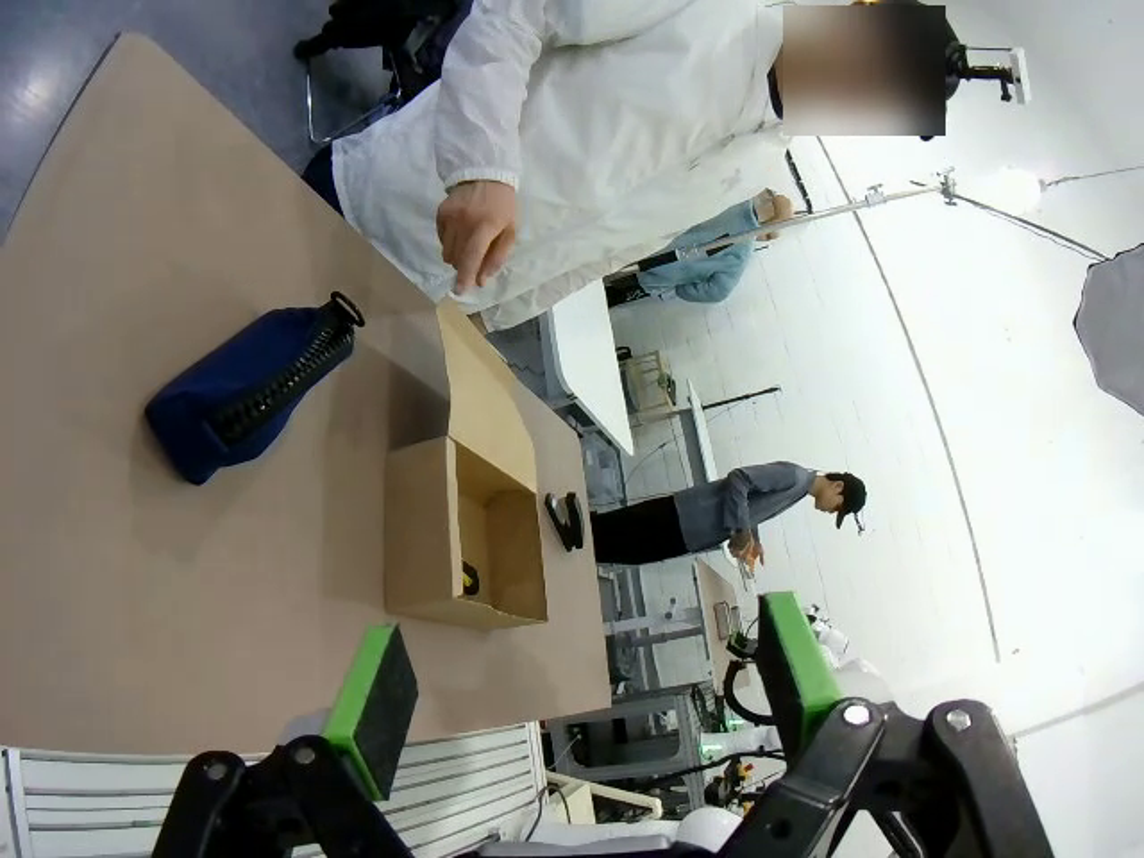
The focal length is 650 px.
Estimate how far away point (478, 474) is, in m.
0.816
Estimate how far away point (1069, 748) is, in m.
2.919
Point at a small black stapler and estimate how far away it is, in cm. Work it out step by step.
Position in the image: (563, 522)
Endpoints: (560, 495), (570, 552)
Apparent size = sqrt((570 - 560)^2 + (552 - 495)^2) = 58 px
True size: about 10.7 cm
Depth = focal length * true size / apparent size = 650 * 10.7 / 58 = 119.9 cm
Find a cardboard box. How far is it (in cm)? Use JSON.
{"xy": [420, 529], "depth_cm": 65.9}
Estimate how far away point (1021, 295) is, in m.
3.872
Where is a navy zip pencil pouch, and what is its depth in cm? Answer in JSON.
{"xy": [242, 395], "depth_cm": 40.7}
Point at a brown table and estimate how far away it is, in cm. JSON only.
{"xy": [145, 590], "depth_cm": 37.5}
